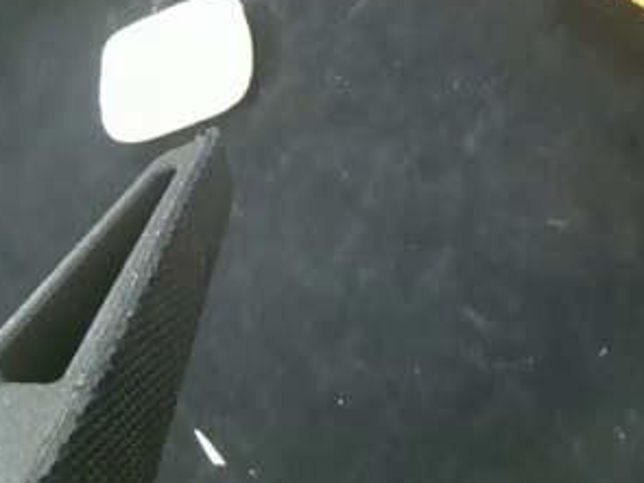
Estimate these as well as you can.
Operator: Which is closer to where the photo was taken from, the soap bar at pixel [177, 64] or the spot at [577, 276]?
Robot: The spot at [577, 276].
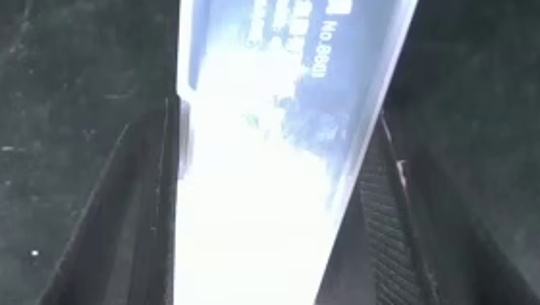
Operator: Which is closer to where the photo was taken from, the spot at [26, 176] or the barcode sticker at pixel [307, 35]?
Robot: The barcode sticker at pixel [307, 35].
